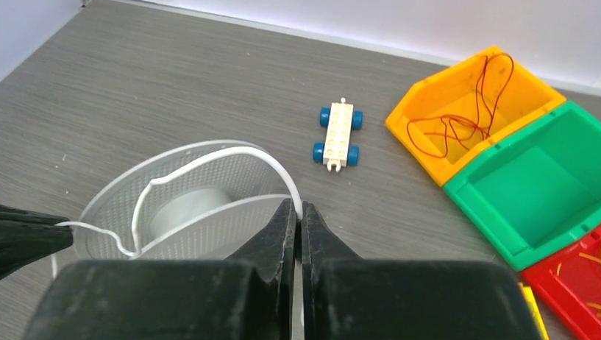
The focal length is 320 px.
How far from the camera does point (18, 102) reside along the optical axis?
0.566 m

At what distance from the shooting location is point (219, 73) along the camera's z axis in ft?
1.848

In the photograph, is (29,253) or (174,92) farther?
(174,92)

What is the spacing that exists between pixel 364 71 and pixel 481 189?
0.264 m

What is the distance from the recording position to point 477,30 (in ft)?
1.634

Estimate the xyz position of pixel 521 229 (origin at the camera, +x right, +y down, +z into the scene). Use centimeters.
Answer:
(27.3, 7.4, 38.4)

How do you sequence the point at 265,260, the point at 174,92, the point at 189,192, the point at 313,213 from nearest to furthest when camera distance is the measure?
the point at 265,260
the point at 313,213
the point at 189,192
the point at 174,92

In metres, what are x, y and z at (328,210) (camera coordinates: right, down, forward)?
(0.037, 0.053, 0.419)

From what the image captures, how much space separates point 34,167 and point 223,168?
0.393 metres

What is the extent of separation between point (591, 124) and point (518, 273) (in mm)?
194

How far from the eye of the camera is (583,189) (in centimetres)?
39.9

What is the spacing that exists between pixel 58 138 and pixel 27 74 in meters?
0.196

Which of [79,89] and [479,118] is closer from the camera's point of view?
[479,118]

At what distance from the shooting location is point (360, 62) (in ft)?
1.804

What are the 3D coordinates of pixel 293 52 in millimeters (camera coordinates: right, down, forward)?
(-12, -212, 575)

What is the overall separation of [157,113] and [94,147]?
10.9cm

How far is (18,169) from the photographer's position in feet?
1.617

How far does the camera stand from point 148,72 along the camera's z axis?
57.9 centimetres

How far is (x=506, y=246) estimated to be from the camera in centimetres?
34.2

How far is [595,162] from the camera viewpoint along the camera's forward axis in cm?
37.8

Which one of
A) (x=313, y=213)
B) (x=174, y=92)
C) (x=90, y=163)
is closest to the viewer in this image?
(x=313, y=213)

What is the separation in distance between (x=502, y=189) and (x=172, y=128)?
0.488 meters
